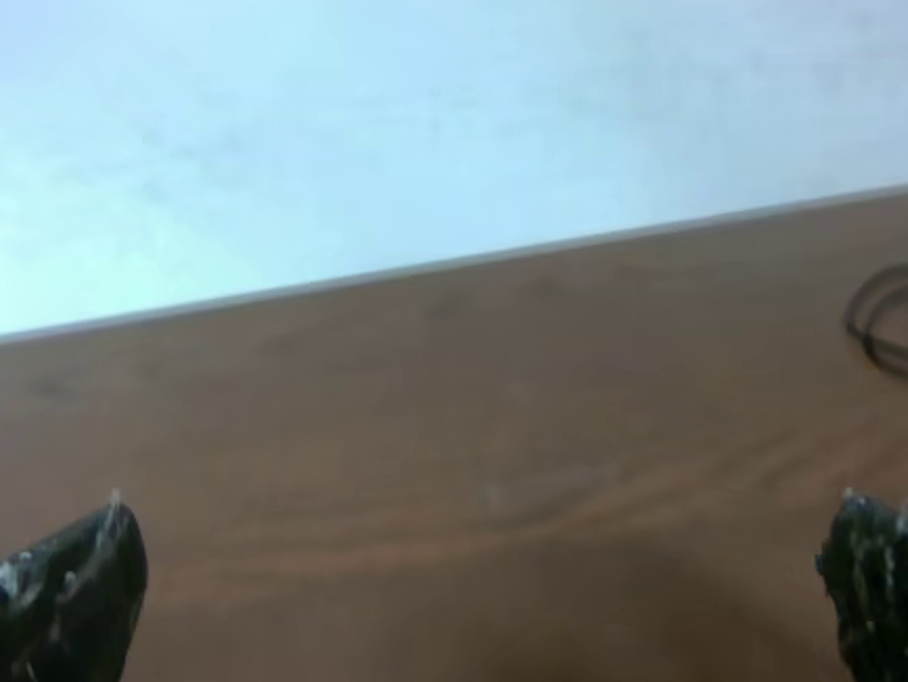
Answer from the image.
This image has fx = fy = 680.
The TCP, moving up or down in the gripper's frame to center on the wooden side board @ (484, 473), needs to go 177 mm down.
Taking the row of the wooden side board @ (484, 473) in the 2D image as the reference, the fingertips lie below it.
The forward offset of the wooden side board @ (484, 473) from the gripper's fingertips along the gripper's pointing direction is 260 mm.
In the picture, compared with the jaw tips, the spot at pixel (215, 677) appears lower.
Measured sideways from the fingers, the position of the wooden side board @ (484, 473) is 6 mm to the right.
